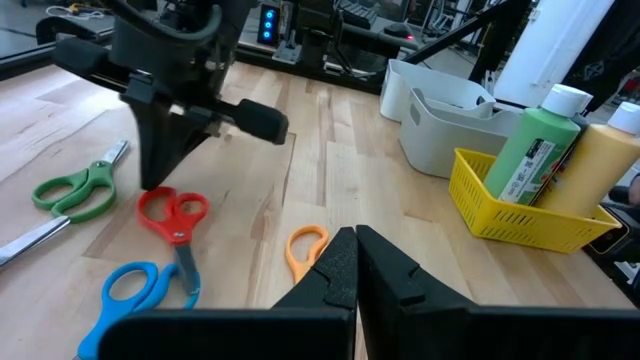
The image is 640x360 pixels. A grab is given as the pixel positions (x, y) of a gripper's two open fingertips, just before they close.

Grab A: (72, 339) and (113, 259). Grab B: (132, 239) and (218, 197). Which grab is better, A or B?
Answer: B

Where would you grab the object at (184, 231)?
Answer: [[82, 293], [212, 270]]

